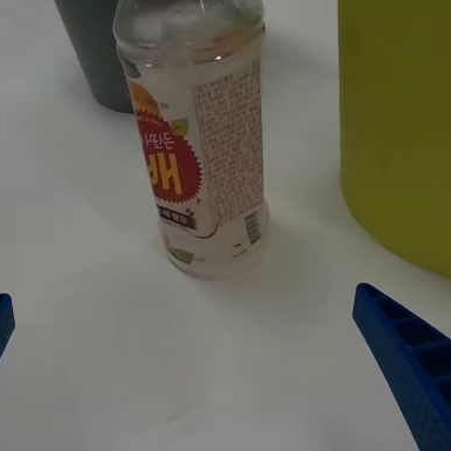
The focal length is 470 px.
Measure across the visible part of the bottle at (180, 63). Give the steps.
True span ≈ 6.0 cm
Endpoints: (122, 65), (260, 62)
Span in pixels = √((260 - 122)² + (65 - 62)²) = 138 px
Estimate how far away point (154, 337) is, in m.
0.25
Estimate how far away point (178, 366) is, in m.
0.23
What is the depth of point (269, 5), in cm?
58.1
